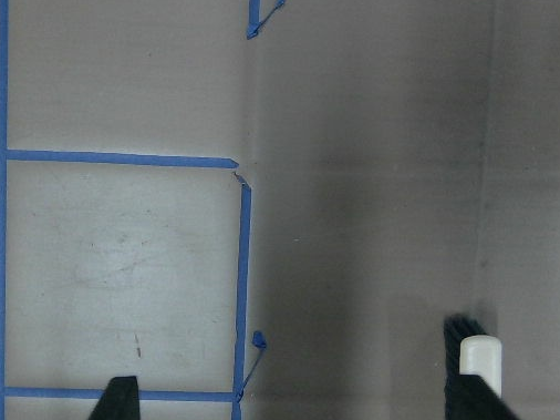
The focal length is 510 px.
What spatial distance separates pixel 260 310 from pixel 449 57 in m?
0.32

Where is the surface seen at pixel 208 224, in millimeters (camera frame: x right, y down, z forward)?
(-71, 14, 510)

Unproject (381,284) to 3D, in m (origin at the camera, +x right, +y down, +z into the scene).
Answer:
(0.103, 0.075, 0.529)

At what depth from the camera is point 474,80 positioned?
51.6 cm

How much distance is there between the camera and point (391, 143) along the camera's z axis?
51.6cm

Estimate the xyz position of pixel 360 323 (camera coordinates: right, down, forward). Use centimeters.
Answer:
(8.2, 11.5, 53.1)

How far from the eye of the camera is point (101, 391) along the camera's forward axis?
1.698ft

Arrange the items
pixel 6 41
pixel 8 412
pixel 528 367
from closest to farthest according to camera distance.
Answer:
pixel 6 41, pixel 8 412, pixel 528 367

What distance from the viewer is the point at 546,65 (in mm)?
520

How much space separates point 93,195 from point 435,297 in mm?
360

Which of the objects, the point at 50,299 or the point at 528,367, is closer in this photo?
the point at 50,299

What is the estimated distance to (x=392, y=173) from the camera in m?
0.52

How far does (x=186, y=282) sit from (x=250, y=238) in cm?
7.8

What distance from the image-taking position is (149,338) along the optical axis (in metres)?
0.52

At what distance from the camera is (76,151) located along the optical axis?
494mm

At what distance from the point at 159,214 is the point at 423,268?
27.2 cm

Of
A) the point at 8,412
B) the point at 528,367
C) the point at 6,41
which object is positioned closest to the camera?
the point at 6,41

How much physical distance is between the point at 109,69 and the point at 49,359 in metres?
0.29

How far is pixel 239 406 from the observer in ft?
1.74

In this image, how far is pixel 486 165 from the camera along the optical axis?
52.5 cm

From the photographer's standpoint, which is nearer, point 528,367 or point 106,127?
point 106,127

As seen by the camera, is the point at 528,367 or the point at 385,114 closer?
the point at 385,114

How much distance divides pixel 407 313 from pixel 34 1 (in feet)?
1.57
